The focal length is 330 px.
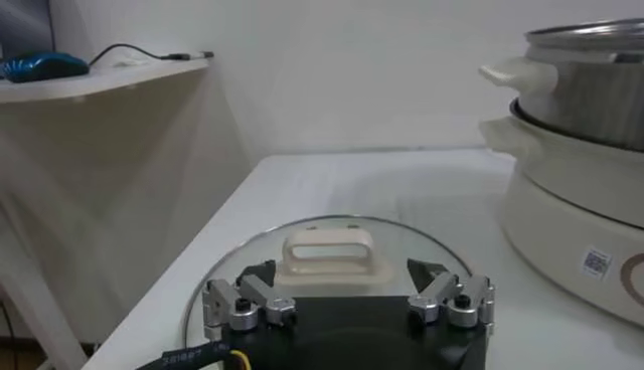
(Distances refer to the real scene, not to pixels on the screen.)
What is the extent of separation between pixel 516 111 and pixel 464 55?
1.052ft

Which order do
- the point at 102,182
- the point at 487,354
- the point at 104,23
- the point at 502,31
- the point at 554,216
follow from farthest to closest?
the point at 102,182 > the point at 104,23 > the point at 502,31 > the point at 554,216 > the point at 487,354

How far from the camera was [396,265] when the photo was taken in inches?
14.05

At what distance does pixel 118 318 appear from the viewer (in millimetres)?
1033

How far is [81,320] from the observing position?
106.5 cm

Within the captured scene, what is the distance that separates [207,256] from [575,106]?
0.402 m

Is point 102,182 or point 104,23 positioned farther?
point 102,182

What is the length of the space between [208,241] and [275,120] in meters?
0.339

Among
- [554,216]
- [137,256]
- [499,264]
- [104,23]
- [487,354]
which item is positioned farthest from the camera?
[137,256]

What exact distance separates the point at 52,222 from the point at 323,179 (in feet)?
2.677

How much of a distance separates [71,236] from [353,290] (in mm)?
947

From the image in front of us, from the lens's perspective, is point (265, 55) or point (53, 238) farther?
point (53, 238)

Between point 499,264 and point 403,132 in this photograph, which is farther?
point 403,132

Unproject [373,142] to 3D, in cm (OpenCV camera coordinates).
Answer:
(10.1, -9.5, 68.9)

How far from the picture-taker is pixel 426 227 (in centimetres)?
42.6

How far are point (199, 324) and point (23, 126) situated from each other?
32.11 inches

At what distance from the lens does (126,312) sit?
1.013 metres

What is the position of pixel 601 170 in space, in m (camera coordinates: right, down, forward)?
(0.207, -0.013, 0.245)

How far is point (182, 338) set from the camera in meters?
0.293

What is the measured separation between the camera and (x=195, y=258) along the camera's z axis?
40.8cm

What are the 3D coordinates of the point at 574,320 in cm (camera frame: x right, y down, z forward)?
(21.3, 11.3, 28.0)

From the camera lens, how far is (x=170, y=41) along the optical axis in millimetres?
660

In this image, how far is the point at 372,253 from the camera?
0.299 metres
